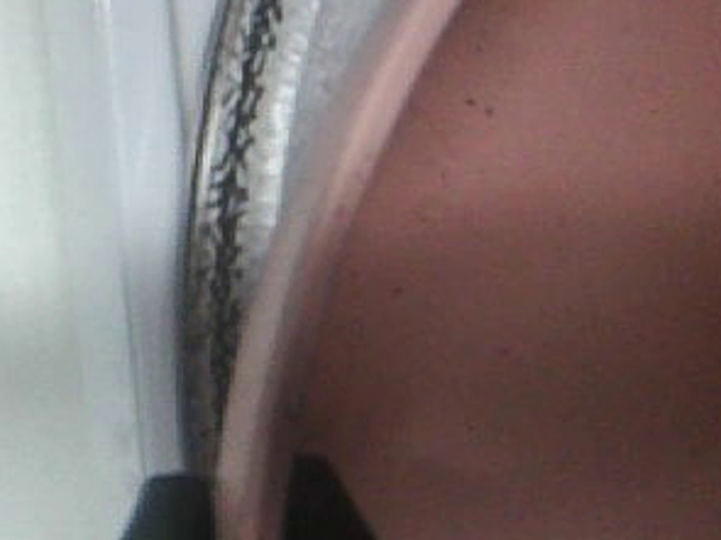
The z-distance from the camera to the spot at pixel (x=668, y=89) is 145 millimetres.
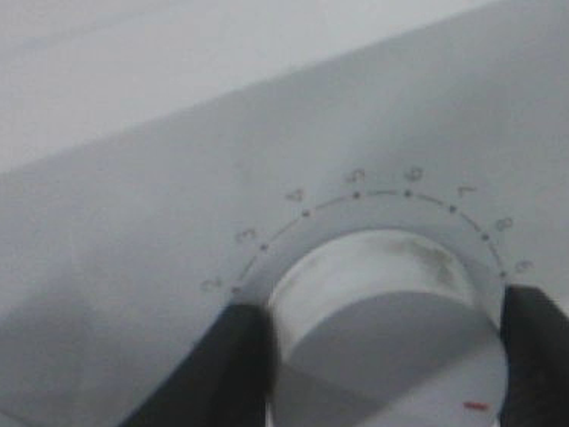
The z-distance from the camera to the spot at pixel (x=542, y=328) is 101 millimetres.
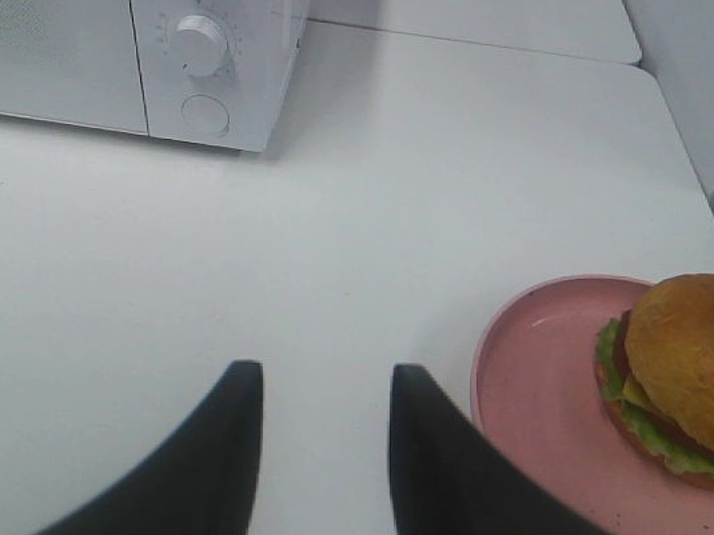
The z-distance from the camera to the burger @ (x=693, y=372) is 331 millimetres.
